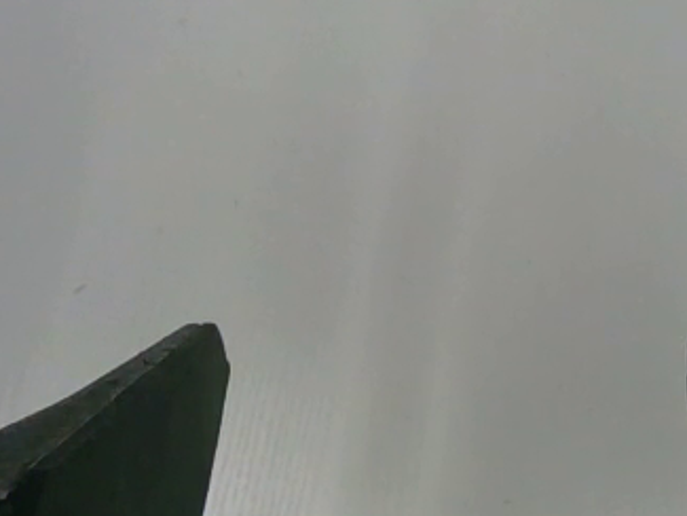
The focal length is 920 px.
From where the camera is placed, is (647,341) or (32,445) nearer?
(32,445)

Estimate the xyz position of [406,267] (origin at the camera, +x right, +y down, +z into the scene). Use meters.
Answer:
(0.026, 0.003, 0.363)

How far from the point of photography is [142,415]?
0.114m

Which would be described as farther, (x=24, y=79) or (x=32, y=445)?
(x=24, y=79)

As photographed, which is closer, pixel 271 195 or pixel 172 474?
pixel 172 474

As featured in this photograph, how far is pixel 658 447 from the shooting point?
1.130ft

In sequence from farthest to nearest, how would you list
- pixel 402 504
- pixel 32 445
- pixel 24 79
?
pixel 24 79 → pixel 402 504 → pixel 32 445

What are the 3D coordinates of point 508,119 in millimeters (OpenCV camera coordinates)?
(69, -58, 374)

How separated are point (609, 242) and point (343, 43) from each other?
13.8 centimetres

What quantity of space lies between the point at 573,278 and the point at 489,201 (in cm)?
4.6

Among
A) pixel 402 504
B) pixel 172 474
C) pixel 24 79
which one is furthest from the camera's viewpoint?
pixel 24 79

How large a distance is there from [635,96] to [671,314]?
9.4 cm

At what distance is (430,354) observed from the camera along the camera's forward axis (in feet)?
1.166

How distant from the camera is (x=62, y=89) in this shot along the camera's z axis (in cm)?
38.4

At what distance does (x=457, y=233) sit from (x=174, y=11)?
0.151 m

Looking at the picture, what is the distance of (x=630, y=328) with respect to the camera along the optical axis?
35.4 cm

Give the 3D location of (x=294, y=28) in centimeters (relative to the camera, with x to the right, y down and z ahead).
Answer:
(-1.9, -9.6, 38.6)

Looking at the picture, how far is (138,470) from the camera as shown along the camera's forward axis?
11.3 centimetres

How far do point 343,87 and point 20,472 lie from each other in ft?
0.996

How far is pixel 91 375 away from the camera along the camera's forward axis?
360 millimetres

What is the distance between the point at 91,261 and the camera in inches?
14.53

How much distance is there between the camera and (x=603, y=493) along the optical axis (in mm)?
342

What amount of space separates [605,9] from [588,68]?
1.17 inches
